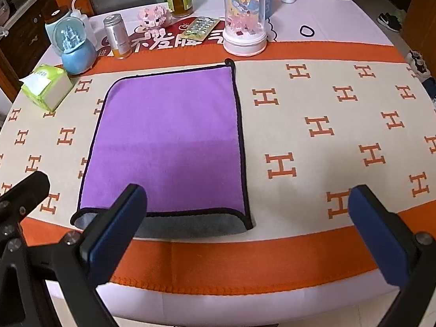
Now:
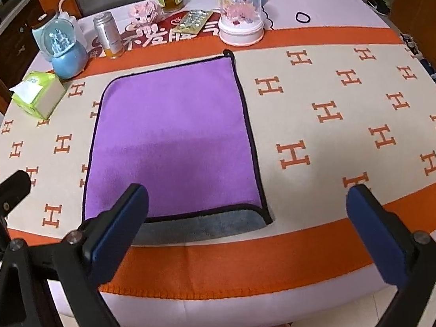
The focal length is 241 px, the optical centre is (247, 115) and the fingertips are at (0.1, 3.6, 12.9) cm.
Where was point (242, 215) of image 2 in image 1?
[224, 219]
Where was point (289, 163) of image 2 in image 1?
[275, 174]
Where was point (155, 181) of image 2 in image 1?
[148, 178]
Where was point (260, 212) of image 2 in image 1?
[242, 217]
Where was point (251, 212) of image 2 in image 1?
[233, 216]
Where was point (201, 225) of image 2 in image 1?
[186, 223]
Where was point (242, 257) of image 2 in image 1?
[222, 258]
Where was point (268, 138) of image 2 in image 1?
[258, 148]
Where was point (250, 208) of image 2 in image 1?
[232, 213]
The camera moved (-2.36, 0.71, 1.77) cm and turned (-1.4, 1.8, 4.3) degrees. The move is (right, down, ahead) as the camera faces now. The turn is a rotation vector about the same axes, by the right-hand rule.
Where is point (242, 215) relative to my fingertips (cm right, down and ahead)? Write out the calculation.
Match in image 1: (224, 219)
Lens distortion: small
Corrected for the turn = (224, 219) rotated by (1.4, -1.8, -4.3) degrees = (224, 214)
Parallax in x = 224 − 242 = -18 px
Pixels from centre = 224 − 247 = -23 px
Depth = (focal length × move right − pixels from centre × move ahead) ÷ parallax = (241 × (-2.36) − (-23) × 1.77) ÷ (-18) = (-568.76 − (-40.71)) ÷ (-18) = -528.05 ÷ (-18) = 29.3 cm
Right of the camera ≈ -0.6 cm
Down from the camera ≈ 12.9 cm
Offset = (right, down, depth) − fingertips = (-0.6, 12.9, 29.3) − (0.1, 3.6, 12.9) = (-0.7, 9.3, 16.4) cm
Between the fingers? no
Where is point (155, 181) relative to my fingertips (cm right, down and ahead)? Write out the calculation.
Match in image 1: (148, 178)
Lens distortion: too large to triangulate
Estimated depth ≈ 34.1 cm
Right of the camera ≈ -14.1 cm
Down from the camera ≈ 10.1 cm
Offset = (right, down, depth) − fingertips = (-14.1, 10.1, 34.1) − (0.1, 3.6, 12.9) = (-14.2, 6.5, 21.2) cm
Between the fingers? no
